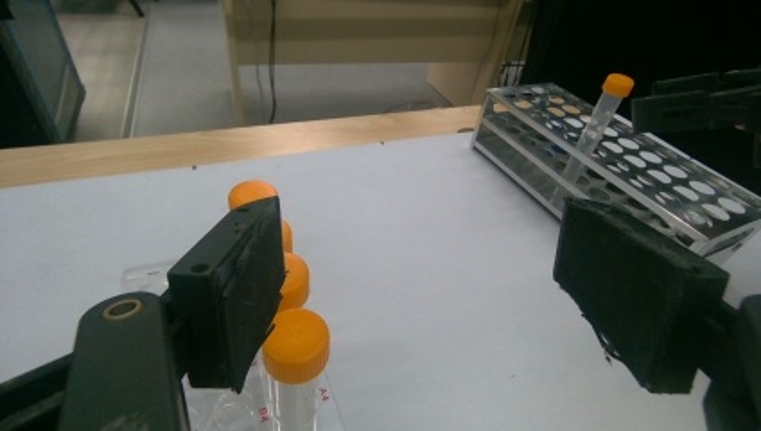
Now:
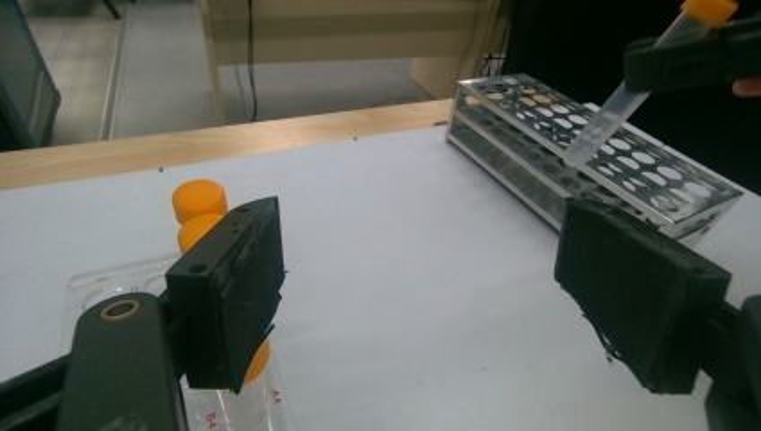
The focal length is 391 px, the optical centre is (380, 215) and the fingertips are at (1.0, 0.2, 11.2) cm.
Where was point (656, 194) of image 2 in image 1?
[687, 209]
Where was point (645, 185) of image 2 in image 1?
[676, 199]
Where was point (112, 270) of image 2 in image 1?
[160, 265]
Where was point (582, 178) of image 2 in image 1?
[611, 189]
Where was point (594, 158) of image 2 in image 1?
[625, 171]
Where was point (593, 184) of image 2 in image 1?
[623, 196]
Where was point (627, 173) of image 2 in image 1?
[659, 187]
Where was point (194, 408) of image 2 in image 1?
[247, 402]
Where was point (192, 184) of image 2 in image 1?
[249, 183]
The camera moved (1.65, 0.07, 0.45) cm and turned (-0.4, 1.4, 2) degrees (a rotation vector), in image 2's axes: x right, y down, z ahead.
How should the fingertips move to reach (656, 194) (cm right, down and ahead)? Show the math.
Match in image 1: (687, 209)
Lens distortion: small, but the shift is too small to rely on once the turn is undone
Depth ≈ 28.5 cm
Right of the camera ≈ 20.3 cm
Down from the camera ≈ -1.5 cm
Offset = (right, down, depth) - fingertips = (20.3, -1.5, 28.5) - (1.0, 0.2, 11.2) = (19.3, -1.7, 17.3) cm
Between the fingers? no
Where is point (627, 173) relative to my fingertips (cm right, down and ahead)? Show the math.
Match in image 1: (659, 187)
Lens distortion: small
With the camera's turn undone = (659, 187) rotated by (0.4, -1.4, -2) degrees = (644, 175)
Parallax in x = 644 - 627 = 17 px
Pixels from centre = 644 - 380 = 264 px
Depth = (focal length · move right - pixels from centre · move ahead) / parallax = (391 · 1.65 - 264 · 0.45) / 17 = (645.15 - 118.8) / 17 = 526.35 / 17 = 31.0 cm
Right of the camera ≈ 19.8 cm
Down from the camera ≈ -3.4 cm
Offset = (right, down, depth) - fingertips = (19.8, -3.4, 31.0) - (1.0, 0.2, 11.2) = (18.8, -3.6, 19.8) cm
Between the fingers? no
